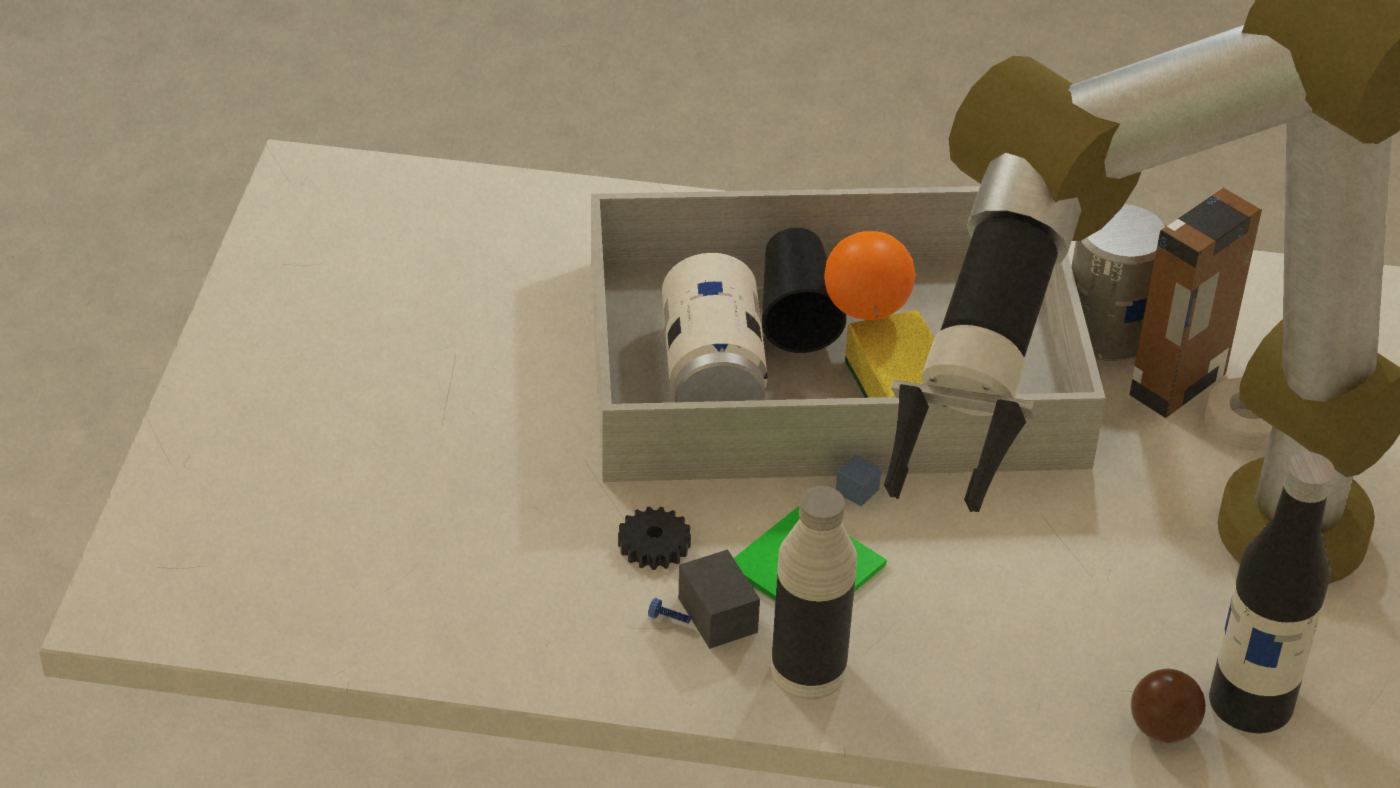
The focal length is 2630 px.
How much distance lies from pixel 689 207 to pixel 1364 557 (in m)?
0.607

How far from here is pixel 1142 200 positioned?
11.469ft

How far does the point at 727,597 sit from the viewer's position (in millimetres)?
1876

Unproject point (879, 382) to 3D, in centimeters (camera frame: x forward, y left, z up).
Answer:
(204.0, -13.9, 0.9)

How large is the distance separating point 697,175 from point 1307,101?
6.384 ft

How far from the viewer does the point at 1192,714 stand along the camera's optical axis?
1.804 meters

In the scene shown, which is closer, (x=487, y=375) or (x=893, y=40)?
(x=487, y=375)

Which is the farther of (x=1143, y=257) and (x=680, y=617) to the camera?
(x=1143, y=257)

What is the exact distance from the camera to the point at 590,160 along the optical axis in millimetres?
3528

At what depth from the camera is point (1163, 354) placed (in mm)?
2045

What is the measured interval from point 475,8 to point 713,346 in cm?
187.6

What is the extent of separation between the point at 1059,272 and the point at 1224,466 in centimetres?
20.6

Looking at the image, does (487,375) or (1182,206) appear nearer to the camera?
(487,375)

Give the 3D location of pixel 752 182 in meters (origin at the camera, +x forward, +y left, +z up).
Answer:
(3.502, -0.070, 0.282)

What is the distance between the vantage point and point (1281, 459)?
1909 millimetres

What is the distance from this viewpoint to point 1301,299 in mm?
1772

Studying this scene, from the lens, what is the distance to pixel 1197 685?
1817 millimetres
